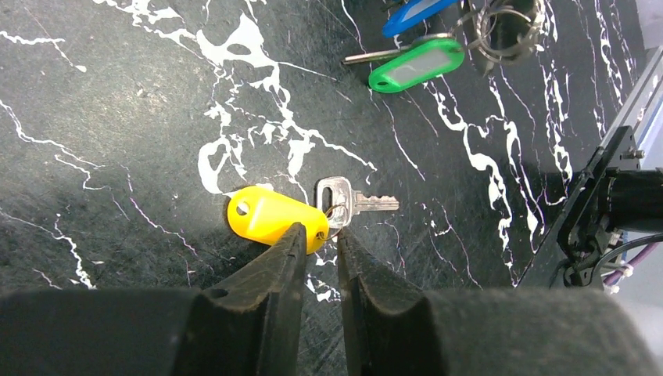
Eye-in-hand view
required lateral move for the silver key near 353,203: right
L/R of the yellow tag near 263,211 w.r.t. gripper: left
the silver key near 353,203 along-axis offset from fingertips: 23 mm
